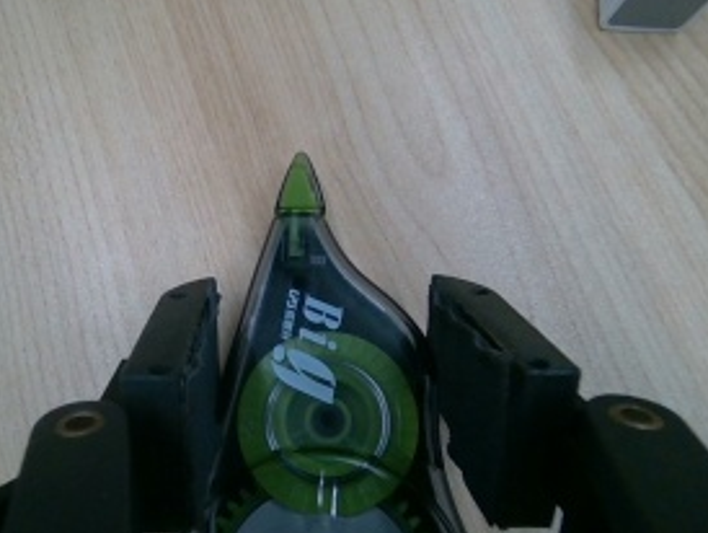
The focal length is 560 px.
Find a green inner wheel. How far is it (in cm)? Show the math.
Position in the image: (326, 451)
Edge pixels: (239, 424), (417, 424)
Apparent size = 417 - 239 = 178 px
Actual size: about 2.4 cm
Distance from the camera = focal length * actual size / apparent size = 560 * 2.4 / 178 = 7.6 cm
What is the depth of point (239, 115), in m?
0.125
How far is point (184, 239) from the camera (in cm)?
11.7
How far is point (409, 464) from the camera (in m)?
0.074
